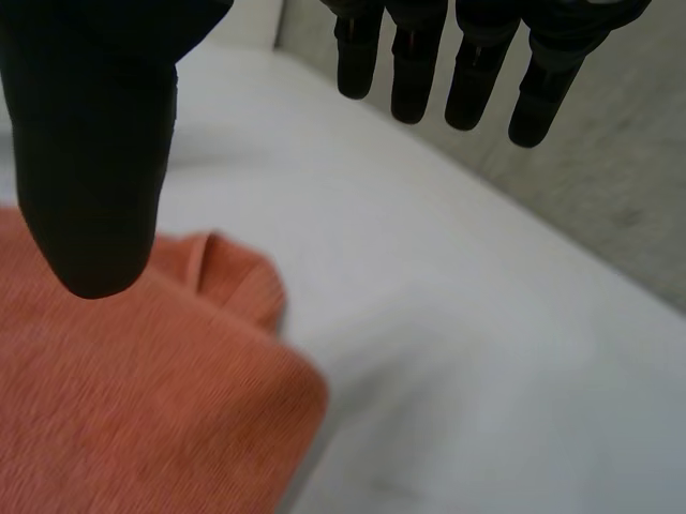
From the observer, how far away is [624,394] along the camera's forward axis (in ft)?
1.245

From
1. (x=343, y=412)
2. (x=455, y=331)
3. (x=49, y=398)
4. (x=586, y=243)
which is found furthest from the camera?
(x=586, y=243)

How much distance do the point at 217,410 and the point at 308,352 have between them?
0.089 m

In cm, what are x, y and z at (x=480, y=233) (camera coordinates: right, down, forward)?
(18.0, -2.5, 53.7)

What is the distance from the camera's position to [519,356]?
37.8 centimetres

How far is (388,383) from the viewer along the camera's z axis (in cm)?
31.2

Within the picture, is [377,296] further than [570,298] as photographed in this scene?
No

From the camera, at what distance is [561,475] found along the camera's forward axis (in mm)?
295

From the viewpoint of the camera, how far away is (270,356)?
0.266 m

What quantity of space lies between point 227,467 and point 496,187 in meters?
0.600

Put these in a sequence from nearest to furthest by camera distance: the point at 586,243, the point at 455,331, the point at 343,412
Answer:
the point at 343,412 < the point at 455,331 < the point at 586,243

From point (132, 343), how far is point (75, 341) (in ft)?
0.105

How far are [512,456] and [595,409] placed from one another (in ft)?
0.367

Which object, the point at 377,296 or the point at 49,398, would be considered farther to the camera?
the point at 377,296

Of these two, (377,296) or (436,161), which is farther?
(436,161)

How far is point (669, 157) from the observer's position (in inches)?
20.58

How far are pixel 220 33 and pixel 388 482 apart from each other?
0.862m

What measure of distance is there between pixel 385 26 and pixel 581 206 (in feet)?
1.493

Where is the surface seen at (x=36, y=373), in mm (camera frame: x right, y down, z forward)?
(-170, 68, 236)

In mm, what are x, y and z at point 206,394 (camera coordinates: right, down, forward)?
(-77, 82, 245)

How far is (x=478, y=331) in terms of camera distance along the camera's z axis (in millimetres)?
387

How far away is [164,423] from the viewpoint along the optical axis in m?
0.230

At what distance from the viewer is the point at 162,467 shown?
0.710 ft
